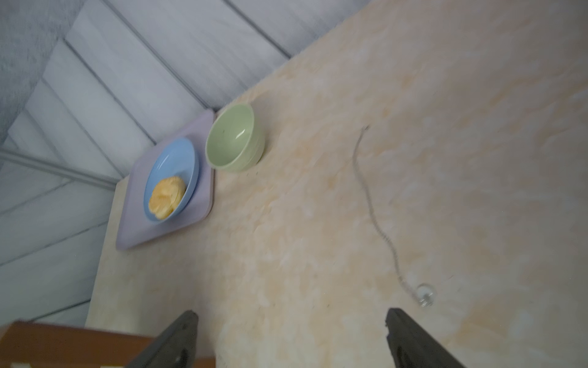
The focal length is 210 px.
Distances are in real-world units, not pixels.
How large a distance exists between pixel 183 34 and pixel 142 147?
1.132 feet

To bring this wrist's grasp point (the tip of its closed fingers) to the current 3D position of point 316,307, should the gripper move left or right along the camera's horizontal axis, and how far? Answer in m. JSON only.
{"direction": "right", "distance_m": 0.032}

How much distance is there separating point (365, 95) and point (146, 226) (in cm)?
55.4

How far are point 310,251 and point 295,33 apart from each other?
14.18 inches

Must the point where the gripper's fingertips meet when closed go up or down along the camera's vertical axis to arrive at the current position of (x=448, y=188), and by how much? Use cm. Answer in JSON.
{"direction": "up", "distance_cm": 5.6}

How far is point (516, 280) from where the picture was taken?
178 millimetres

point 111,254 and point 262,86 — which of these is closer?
point 262,86

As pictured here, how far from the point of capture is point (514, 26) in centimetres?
22.9

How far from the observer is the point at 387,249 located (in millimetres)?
236

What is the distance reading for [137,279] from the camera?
48.1cm

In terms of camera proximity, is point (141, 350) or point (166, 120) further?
point (166, 120)

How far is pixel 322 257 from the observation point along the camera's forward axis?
273 mm

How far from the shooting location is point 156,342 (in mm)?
71

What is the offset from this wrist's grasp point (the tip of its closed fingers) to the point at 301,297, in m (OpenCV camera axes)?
(0.014, 0.077, 0.178)

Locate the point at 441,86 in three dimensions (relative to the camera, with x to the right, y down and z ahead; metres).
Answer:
(0.185, -0.124, 0.253)

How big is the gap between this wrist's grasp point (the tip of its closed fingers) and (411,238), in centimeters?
18.7

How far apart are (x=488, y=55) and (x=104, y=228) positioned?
0.970 meters

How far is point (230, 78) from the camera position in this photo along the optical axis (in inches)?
17.75

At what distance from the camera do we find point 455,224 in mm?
210

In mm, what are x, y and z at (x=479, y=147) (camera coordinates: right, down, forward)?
(199, -45, 217)

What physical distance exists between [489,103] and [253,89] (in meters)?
0.395

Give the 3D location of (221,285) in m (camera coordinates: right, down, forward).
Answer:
(-0.116, 0.144, 0.346)

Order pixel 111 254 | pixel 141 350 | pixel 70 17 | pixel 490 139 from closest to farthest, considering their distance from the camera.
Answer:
pixel 490 139 < pixel 141 350 < pixel 70 17 < pixel 111 254

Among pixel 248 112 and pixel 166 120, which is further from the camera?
pixel 166 120

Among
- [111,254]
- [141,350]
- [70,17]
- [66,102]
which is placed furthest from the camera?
[111,254]

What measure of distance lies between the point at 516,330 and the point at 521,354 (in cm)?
1.6

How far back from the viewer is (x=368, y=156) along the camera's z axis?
0.910 feet
